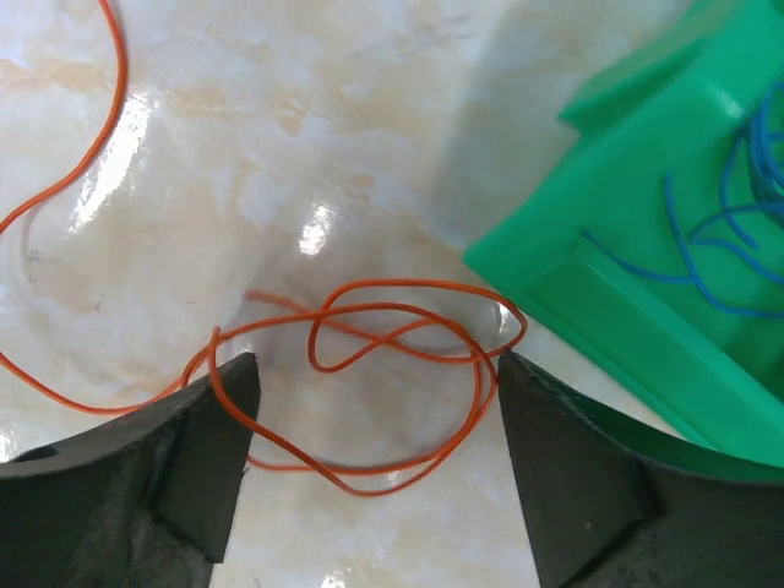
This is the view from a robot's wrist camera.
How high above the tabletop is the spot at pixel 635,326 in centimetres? 4.5 cm
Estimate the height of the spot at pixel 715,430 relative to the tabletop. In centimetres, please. 3.8 cm
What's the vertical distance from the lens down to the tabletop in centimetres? 14.9 cm
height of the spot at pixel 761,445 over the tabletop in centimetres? 4.2 cm
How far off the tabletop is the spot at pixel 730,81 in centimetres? 7.8 cm
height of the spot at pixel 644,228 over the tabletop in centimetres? 0.0 cm
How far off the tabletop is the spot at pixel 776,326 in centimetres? 0.0 cm
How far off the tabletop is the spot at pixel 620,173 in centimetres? 6.6 cm
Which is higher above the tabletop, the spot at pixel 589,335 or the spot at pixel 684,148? The spot at pixel 684,148
